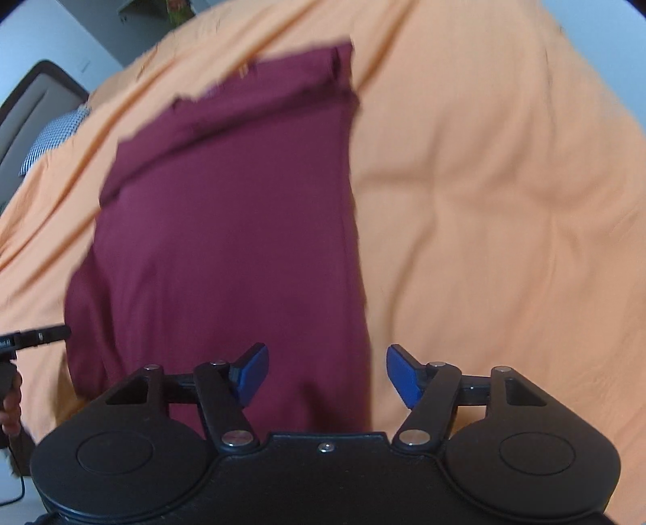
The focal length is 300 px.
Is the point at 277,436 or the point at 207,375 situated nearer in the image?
the point at 277,436

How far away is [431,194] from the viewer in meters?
0.23

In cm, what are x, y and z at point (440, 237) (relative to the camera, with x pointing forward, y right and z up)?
(21.6, 8.4, 3.3)

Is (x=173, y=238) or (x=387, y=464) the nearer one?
(x=387, y=464)

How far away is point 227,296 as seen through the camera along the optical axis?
0.23m

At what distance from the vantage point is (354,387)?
0.617ft

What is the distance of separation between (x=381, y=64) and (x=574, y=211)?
0.877 ft

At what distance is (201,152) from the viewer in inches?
12.24

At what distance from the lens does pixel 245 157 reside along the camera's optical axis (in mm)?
286

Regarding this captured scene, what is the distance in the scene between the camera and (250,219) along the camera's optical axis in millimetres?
254

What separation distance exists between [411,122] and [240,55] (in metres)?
0.39

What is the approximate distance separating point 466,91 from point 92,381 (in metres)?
0.50

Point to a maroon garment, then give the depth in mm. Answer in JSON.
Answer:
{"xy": [225, 226], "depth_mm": 259}

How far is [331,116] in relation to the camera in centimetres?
27.5

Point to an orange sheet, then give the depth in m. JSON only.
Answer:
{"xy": [485, 202], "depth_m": 0.209}

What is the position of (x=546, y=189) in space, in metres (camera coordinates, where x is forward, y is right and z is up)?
(0.183, 0.171, 0.071)

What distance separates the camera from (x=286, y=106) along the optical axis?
0.29 metres

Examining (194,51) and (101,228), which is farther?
(194,51)

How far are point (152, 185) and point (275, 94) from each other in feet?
0.62
